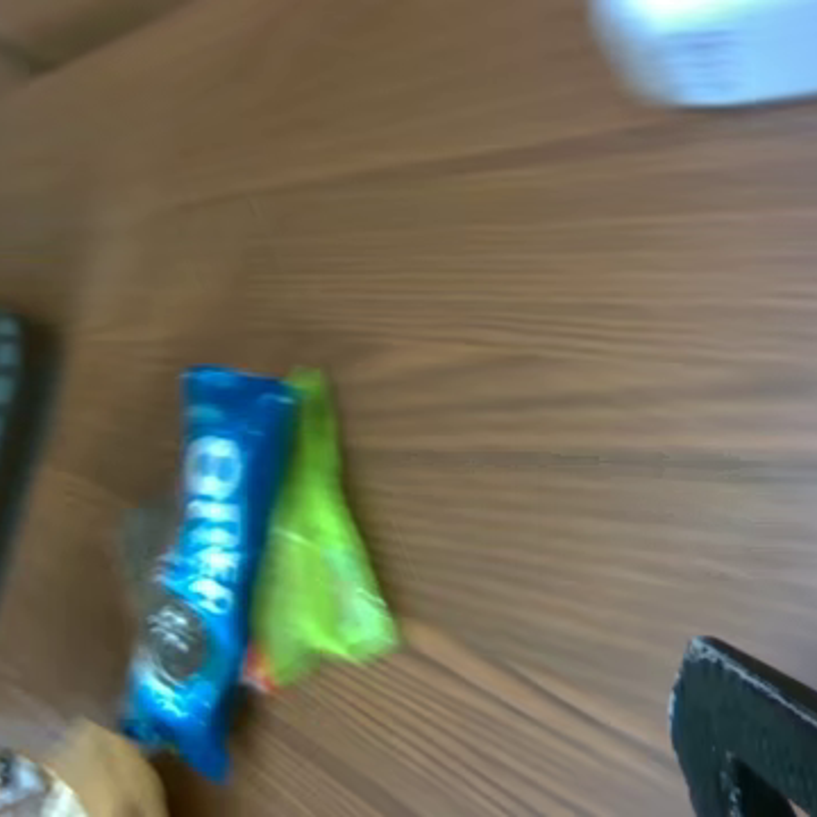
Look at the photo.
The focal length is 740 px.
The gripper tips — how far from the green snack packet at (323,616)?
Roughly 0.243 m
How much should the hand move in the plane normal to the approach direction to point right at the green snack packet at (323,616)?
0.003 m right, 0.152 m down
